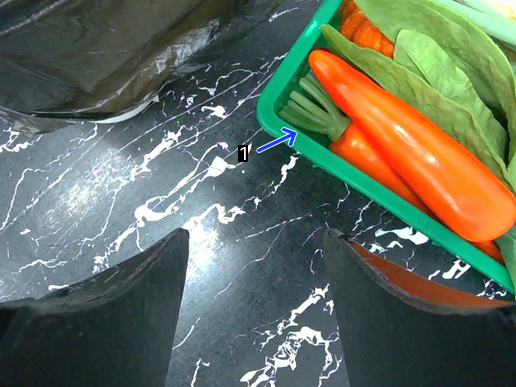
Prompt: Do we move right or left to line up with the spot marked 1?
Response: Right

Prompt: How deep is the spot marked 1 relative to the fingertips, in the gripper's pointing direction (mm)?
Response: 90 millimeters

